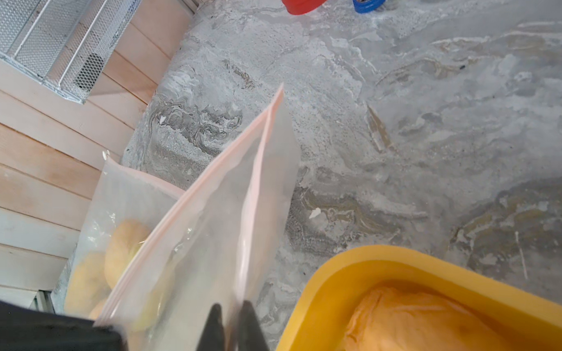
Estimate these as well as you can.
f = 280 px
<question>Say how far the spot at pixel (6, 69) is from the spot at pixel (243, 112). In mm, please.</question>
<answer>464 mm</answer>
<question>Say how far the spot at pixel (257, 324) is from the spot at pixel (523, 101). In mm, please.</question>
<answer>247 mm</answer>
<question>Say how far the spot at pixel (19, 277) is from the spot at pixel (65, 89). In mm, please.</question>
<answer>406 mm</answer>
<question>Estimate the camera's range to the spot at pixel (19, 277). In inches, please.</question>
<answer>20.1 in</answer>
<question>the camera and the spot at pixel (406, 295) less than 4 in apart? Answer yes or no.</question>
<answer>no</answer>
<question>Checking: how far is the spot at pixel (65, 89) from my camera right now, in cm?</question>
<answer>40.9 cm</answer>
